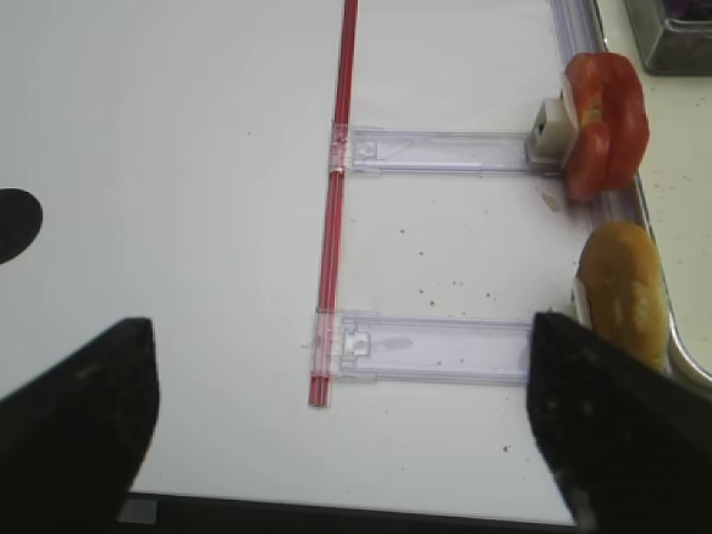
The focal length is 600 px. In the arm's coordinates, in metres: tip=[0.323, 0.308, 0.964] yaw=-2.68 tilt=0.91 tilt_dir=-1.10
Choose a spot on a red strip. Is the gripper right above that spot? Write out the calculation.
Red strip: at (320, 381)
Going straight down, the gripper lands at: (345, 489)
Error right in the picture ≈ -0.013 m
Error up in the picture ≈ 0.053 m
Picture right, in the arm's axes = (cos(yaw), sin(yaw)) = (cos(-2.68), sin(-2.68)) = (-0.895, -0.445)
Picture up, in the arm's axes = (-sin(yaw), cos(yaw)) = (0.445, -0.895)
Move = error right × picture right + error up × picture up = -0.013 × (-0.895, -0.445) + 0.053 × (0.445, -0.895) = (0.035, -0.042) m
Goal = tip + move = (0.323, 0.308) + (0.035, -0.042) = (0.358, 0.266) m
Distance to move = √(0.035² + (-0.042)²) = 0.055 m
Lined up (within 0.02 m)? 0.055 ≥ 0.02, so no
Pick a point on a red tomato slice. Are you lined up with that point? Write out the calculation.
Red tomato slice: at (586, 168)
Going straight down, the gripper lands at: (345, 489)
Error right in the picture ≈ 0.138 m
Error up in the picture ≈ 0.159 m
Picture right, in the arm's axes = (cos(yaw), sin(yaw)) = (cos(-2.68), sin(-2.68)) = (-0.895, -0.445)
Picture up, in the arm's axes = (-sin(yaw), cos(yaw)) = (0.445, -0.895)
Move = error right × picture right + error up × picture up = 0.138 × (-0.895, -0.445) + 0.159 × (0.445, -0.895) = (-0.053, -0.204) m
Goal = tip + move = (0.323, 0.308) + (-0.053, -0.204) = (0.270, 0.104) m
Distance to move = √((-0.053)² + (-0.204)²) = 0.211 m
Lined up (within 0.02 m)? 0.211 ≥ 0.02, so no
